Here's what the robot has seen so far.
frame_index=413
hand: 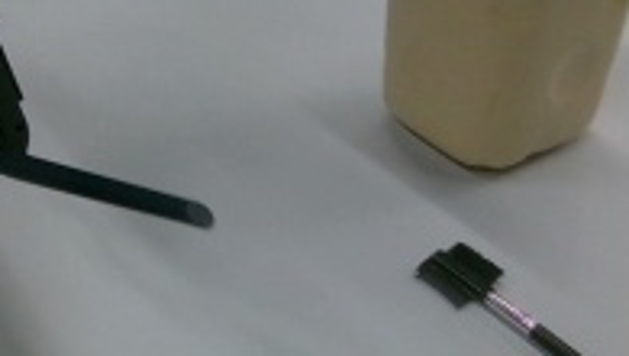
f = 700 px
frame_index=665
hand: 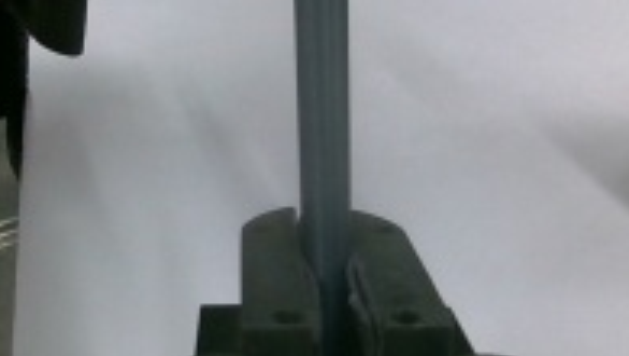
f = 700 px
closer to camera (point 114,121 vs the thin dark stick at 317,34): The thin dark stick at 317,34
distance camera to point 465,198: 0.293 meters
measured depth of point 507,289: 0.252 meters
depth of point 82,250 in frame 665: 0.293 meters
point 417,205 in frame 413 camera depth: 0.312 meters
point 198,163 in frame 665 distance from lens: 0.333 meters
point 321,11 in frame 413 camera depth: 0.471 meters
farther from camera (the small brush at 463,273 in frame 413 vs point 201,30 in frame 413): Point 201,30 in frame 413
